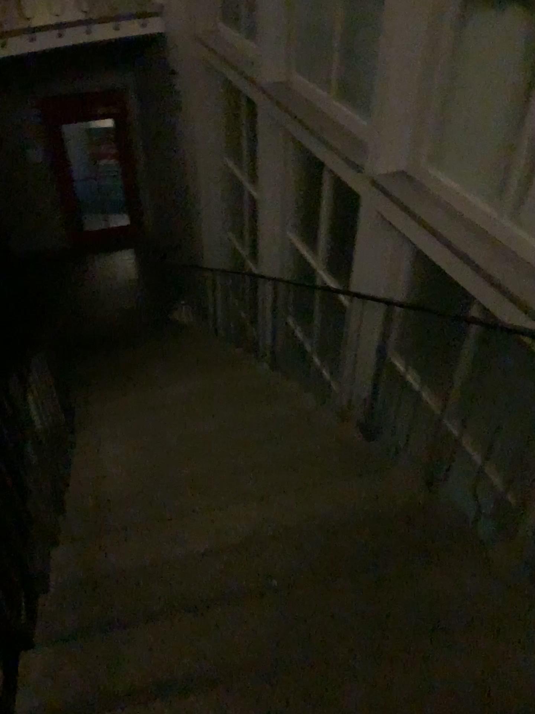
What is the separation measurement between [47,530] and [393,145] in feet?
7.95

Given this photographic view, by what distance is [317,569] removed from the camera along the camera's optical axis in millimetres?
2059

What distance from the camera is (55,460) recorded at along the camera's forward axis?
242 cm

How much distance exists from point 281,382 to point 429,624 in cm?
292

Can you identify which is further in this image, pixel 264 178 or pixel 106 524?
pixel 264 178

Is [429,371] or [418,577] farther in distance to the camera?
[429,371]

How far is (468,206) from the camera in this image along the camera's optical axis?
8.66 feet

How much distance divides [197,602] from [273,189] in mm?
3554

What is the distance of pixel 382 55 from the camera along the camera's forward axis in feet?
9.09

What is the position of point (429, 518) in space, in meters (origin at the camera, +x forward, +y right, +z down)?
(2.39, 0.66, 0.69)

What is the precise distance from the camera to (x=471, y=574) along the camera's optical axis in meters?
1.93

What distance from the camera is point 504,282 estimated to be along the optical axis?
2.36 metres

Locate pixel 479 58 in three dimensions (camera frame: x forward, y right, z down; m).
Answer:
(2.47, 0.89, -1.22)

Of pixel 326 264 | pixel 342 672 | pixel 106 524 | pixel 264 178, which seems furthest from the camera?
pixel 264 178

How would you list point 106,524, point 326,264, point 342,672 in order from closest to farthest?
1. point 342,672
2. point 106,524
3. point 326,264

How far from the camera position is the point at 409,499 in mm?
2543

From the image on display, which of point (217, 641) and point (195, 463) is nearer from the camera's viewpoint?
point (217, 641)

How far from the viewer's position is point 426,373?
3.62 m

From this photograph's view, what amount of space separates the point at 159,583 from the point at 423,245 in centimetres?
181

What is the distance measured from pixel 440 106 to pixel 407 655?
7.63 ft

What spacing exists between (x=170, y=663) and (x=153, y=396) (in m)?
3.01

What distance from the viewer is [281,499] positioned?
2631 mm

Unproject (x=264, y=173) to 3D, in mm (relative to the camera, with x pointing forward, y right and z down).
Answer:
(4836, -13, -1446)
